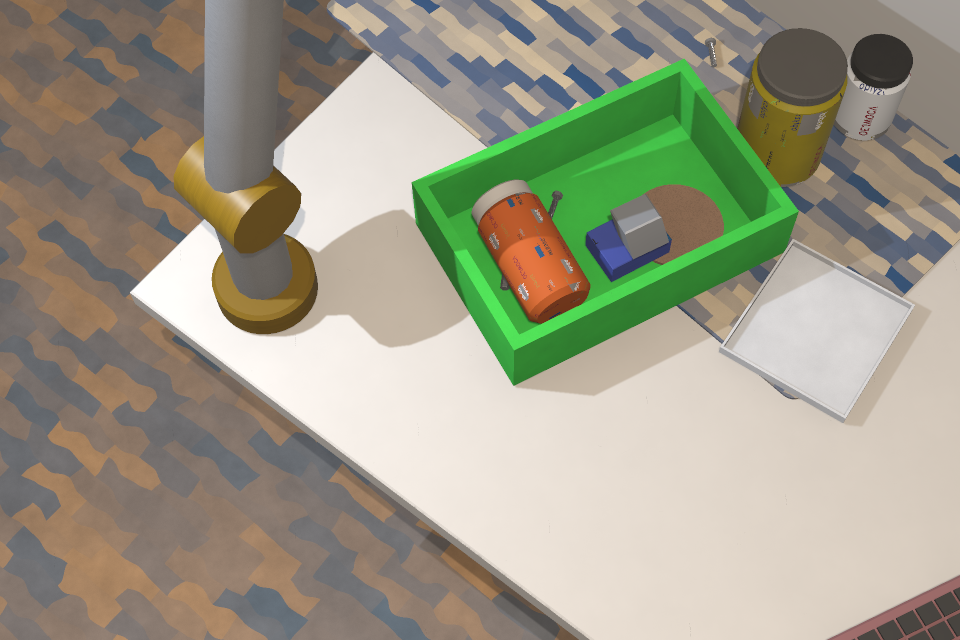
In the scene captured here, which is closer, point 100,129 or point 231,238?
point 231,238

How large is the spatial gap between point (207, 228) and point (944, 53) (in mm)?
949

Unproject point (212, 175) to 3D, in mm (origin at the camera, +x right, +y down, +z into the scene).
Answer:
(-220, -119, 1187)

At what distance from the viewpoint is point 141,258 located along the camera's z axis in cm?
247.4

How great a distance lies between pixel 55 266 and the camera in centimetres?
246.9

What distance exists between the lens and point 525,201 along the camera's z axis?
4.405 feet

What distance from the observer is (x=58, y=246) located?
8.159 feet

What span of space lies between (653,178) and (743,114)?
110mm

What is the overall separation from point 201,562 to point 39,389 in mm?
415

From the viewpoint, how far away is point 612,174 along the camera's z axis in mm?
1440

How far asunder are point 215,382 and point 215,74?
1.32 m

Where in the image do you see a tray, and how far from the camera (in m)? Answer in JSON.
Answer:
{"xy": [817, 330], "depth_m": 1.357}

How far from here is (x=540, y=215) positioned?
4.402 feet

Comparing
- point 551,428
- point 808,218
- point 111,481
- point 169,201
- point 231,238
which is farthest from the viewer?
point 169,201

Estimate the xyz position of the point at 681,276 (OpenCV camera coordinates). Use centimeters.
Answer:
(18.5, -4.0, 132.2)

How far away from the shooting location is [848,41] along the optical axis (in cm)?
188.5

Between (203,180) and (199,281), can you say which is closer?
(203,180)

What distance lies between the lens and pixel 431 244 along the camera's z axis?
1396 millimetres
